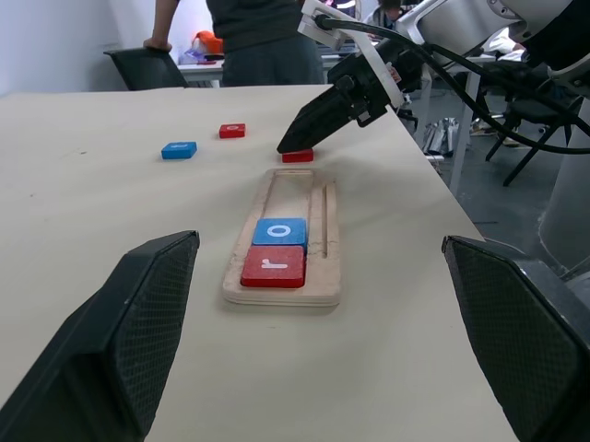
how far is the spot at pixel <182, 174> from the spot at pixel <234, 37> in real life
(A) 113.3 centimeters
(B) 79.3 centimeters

(B)

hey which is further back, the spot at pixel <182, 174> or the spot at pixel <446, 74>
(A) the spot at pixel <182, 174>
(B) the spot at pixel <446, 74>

(A)

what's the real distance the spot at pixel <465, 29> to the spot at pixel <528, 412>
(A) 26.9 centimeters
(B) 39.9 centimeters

(A)

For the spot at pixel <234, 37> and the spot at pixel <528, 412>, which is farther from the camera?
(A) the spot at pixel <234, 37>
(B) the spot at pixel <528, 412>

(A)

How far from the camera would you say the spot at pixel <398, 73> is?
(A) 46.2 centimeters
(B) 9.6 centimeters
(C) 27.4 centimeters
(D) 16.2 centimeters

(C)

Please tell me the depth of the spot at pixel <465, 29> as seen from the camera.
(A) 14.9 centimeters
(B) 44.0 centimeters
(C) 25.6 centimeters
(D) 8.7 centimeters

(C)

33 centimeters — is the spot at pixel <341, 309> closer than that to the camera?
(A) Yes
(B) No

(A)

